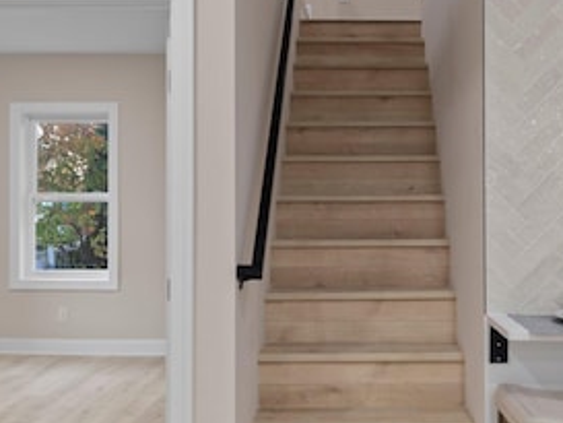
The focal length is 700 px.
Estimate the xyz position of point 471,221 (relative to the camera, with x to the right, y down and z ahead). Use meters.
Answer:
(0.72, 0.04, 2.56)

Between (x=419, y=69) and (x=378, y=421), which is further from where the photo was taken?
(x=419, y=69)

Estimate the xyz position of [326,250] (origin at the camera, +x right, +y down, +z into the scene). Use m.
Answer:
(0.23, 0.19, 3.34)

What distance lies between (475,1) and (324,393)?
1.64 metres

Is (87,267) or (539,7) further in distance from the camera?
(87,267)

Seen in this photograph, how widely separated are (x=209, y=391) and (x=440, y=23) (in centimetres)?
234

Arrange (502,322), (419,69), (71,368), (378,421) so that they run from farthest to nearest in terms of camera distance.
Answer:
(71,368)
(419,69)
(378,421)
(502,322)

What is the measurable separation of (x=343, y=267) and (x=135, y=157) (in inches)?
126

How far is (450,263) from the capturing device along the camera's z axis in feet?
10.5

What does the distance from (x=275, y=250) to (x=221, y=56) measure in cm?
122

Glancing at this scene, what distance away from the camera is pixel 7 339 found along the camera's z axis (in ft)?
20.5

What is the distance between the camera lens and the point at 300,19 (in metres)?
4.97

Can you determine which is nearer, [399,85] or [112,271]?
[399,85]

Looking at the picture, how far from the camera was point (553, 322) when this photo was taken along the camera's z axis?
2073 mm

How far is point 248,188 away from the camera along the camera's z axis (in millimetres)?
2748

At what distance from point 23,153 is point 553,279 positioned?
508 cm

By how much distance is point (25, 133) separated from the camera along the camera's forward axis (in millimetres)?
6299

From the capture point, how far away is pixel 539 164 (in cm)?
225

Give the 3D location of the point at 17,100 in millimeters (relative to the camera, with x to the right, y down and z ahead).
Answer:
(-2142, -924, 6215)

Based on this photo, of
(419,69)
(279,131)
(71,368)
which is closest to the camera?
(279,131)

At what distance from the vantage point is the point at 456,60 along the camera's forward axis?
3023 mm

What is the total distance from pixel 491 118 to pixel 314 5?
12.8 ft

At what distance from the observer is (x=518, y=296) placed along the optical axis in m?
2.27
